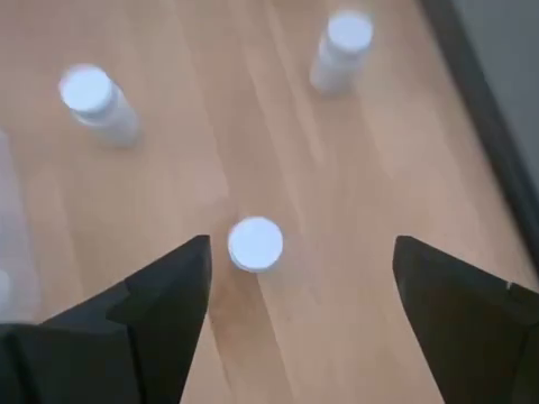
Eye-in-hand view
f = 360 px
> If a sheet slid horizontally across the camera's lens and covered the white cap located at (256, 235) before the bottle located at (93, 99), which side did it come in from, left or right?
right
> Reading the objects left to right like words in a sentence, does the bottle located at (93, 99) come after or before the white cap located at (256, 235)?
before
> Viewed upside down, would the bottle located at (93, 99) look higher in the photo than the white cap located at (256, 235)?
no
